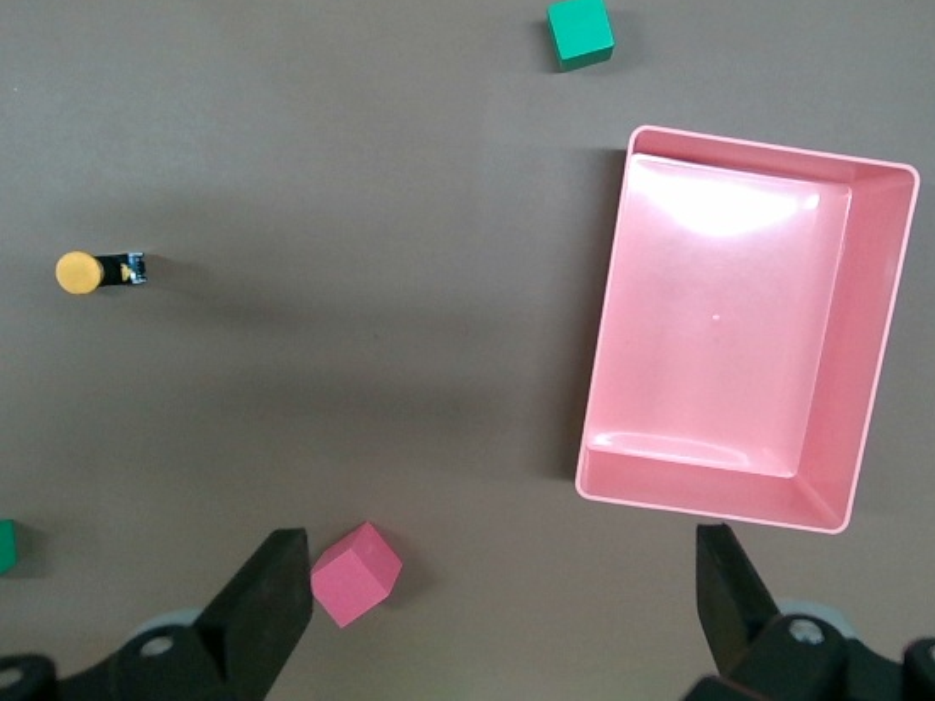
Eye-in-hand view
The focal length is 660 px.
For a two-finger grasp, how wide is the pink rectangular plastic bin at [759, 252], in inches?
9.9 in
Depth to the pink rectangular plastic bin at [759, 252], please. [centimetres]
64.0 cm
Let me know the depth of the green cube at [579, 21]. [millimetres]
570 mm
